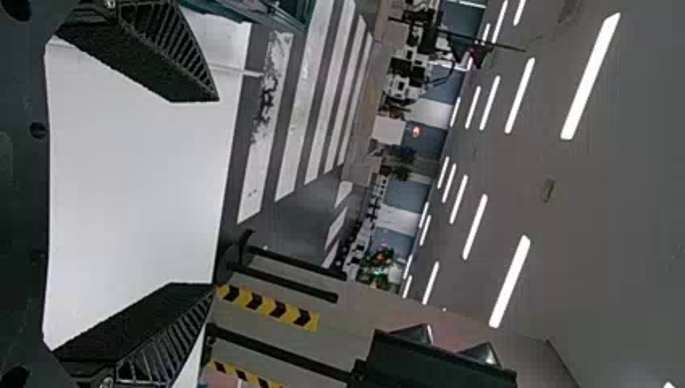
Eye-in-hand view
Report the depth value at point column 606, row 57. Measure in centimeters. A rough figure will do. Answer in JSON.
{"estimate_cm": 339}
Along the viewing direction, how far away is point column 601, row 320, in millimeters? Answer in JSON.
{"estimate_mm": 2431}
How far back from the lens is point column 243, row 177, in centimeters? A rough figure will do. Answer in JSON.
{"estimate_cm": 255}
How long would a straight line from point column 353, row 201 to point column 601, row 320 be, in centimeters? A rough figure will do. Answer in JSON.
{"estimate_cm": 780}
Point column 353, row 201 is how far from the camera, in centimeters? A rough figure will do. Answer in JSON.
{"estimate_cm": 1006}
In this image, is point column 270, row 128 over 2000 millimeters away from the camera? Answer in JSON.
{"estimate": true}
